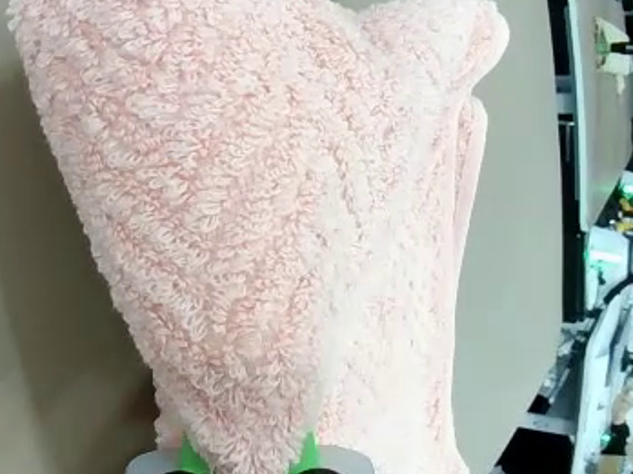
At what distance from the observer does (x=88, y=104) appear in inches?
4.22

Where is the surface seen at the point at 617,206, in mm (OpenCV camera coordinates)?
(951, -95, 1940)

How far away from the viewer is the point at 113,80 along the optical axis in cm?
10.7

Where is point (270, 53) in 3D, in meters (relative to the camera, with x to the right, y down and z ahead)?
(-0.008, -0.034, 0.120)

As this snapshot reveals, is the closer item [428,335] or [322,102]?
[322,102]

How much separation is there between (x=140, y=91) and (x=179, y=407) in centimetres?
5.7

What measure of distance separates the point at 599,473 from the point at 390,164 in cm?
187.5

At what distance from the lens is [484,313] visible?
1.582ft

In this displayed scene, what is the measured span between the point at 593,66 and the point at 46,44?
1580 mm

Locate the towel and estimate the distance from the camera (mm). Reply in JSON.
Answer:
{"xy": [255, 186], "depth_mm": 118}

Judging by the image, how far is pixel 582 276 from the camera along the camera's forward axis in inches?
61.65

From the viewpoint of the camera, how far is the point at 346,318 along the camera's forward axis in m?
0.13

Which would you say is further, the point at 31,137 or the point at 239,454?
the point at 31,137

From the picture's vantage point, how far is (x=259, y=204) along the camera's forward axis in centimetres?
11.8

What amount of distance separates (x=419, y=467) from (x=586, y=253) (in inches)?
57.97

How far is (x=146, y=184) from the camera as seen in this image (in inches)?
4.35

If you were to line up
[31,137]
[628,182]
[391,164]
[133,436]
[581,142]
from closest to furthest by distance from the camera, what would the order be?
[391,164]
[31,137]
[133,436]
[581,142]
[628,182]

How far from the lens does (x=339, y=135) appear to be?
0.13 meters
